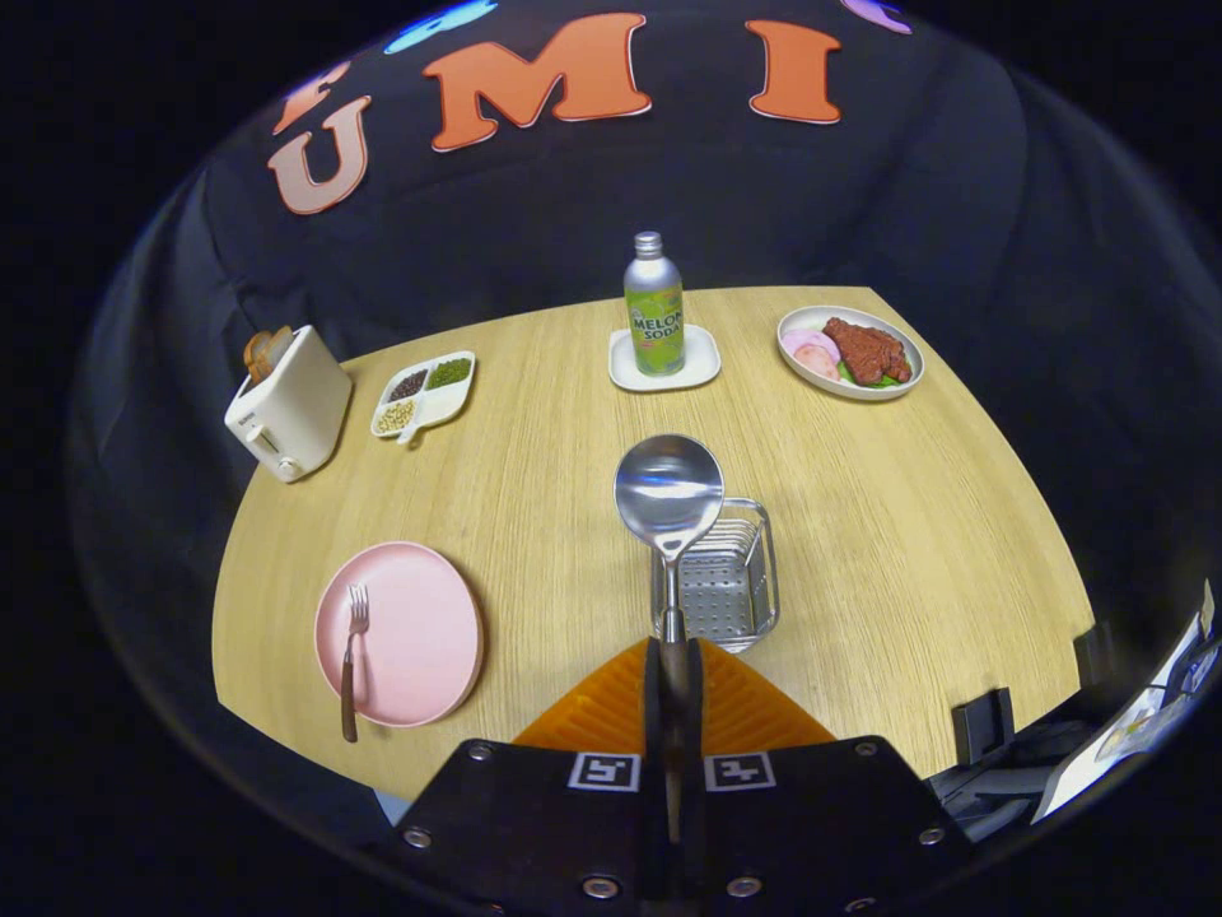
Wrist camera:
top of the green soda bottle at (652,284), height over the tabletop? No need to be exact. 184 mm
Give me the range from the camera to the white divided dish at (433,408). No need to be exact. 462 mm
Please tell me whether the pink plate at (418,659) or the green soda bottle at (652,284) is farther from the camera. the green soda bottle
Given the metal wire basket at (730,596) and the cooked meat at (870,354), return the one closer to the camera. the metal wire basket
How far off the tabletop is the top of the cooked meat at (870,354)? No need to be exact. 33 mm
